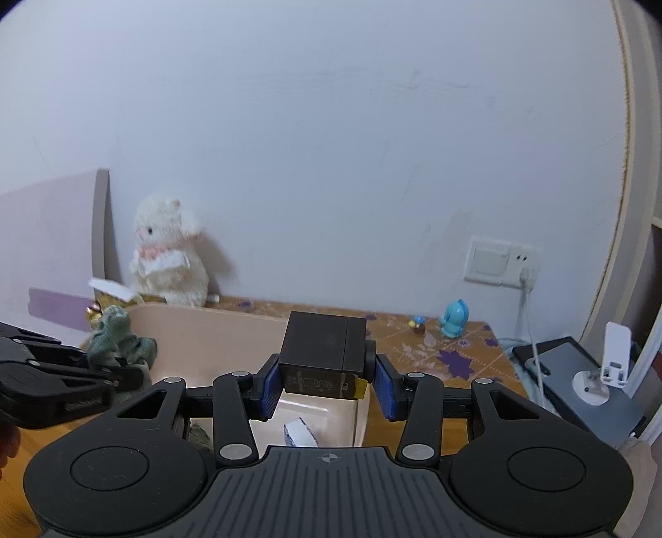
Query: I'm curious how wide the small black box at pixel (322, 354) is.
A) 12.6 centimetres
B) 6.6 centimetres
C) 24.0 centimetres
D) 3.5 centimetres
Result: D
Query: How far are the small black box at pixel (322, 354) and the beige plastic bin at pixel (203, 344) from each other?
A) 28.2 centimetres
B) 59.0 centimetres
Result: A
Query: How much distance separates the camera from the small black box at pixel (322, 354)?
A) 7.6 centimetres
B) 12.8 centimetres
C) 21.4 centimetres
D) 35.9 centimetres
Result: B
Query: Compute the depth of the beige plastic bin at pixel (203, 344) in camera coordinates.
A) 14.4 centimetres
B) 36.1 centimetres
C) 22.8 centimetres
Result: B
